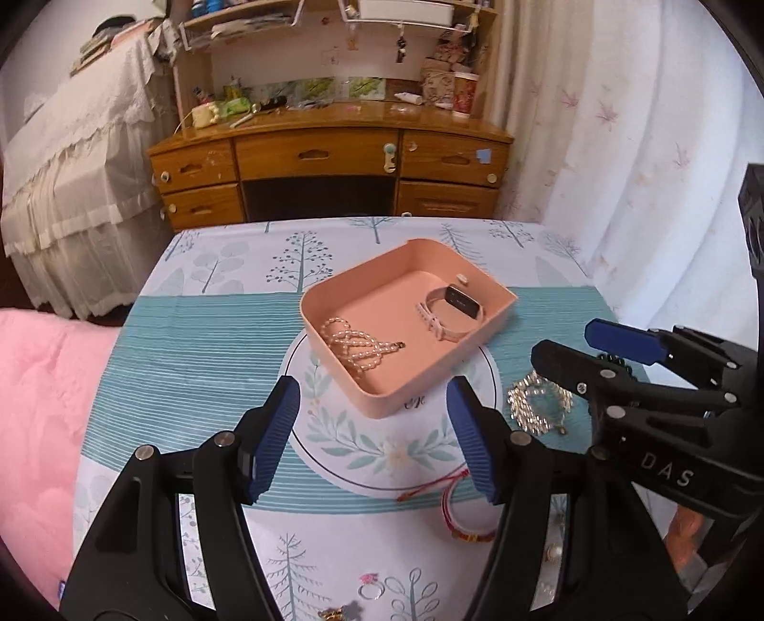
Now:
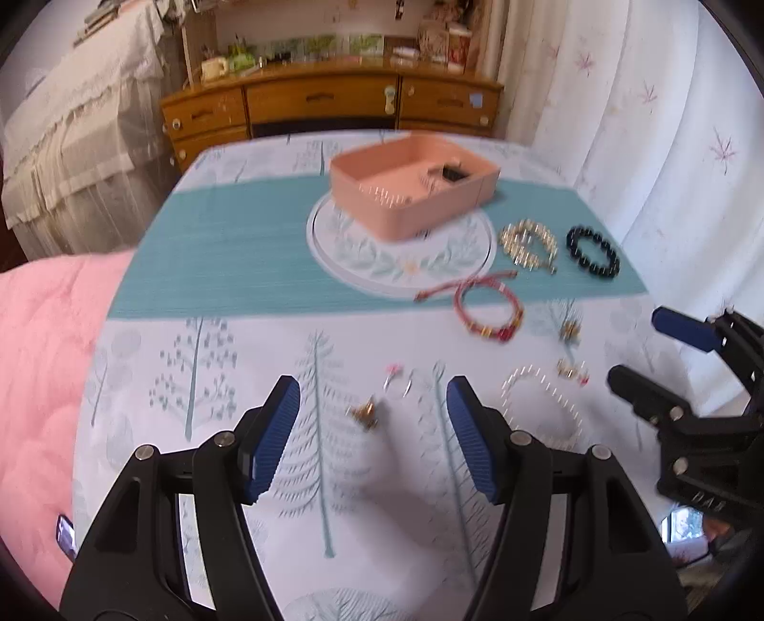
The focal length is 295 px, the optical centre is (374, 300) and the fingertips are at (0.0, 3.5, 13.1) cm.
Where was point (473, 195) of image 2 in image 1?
[480, 338]
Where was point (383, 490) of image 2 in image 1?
out of view
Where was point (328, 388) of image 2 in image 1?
[302, 587]
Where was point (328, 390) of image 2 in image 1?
[302, 589]
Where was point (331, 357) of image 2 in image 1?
[304, 558]
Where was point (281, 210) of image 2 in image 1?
[249, 351]
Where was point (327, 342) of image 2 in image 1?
[300, 544]
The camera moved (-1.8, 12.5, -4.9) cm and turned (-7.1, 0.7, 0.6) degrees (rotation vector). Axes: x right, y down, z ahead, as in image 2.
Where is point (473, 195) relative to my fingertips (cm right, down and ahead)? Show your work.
Same point in image 1: (480, 338)
Lens distortion: too large to triangulate
Estimated depth ~ 31.5 cm
Right of the camera ~ 11.6 cm
Down from the camera ~ -12.2 cm
From the fingertips = (right, down, depth) - fingertips = (11.6, -12.2, 31.5) - (0.0, 3.5, 13.1) = (11.6, -15.7, 18.4) cm
Between the fingers? no
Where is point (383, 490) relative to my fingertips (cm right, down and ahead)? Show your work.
Same point in image 1: out of view, so can't triangulate
Estimated depth ~ 15.7 cm
Right of the camera ~ 0.5 cm
Down from the camera ~ 12.0 cm
From the fingertips = (right, down, depth) - fingertips = (0.5, 12.0, 15.7) - (0.0, 3.5, 13.1) = (0.5, 8.5, 2.6) cm
Between the fingers? no
